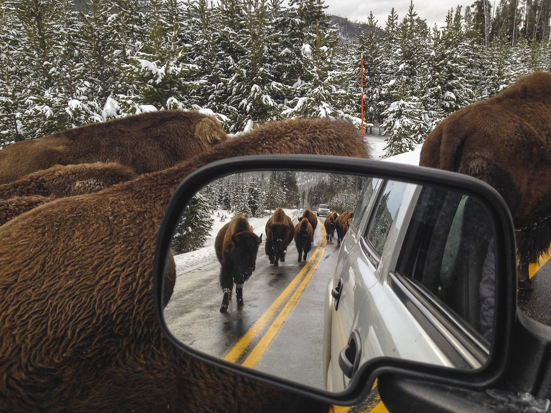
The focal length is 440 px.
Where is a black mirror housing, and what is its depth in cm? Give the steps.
Position in the image: (376, 364)
Endpoints: (164, 216), (516, 304)
Size in the image = √((516 - 164)² + (304 - 216)²) = 363 px
Real size ≈ 21.4 cm
Depth = focal length · real size / size in the image = 440 · 21.4 / 363 = 25.9 cm
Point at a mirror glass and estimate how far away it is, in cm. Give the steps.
Position in the image: (333, 274)
Endpoints: (176, 269), (495, 279)
Size in the image = √((495 - 176)² + (279 - 269)²) = 319 px
Real size ≈ 21.5 cm
Depth = focal length · real size / size in the image = 440 · 21.5 / 319 = 29.7 cm
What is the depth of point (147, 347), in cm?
36.0
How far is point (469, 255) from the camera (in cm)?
26.5
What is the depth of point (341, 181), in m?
0.293
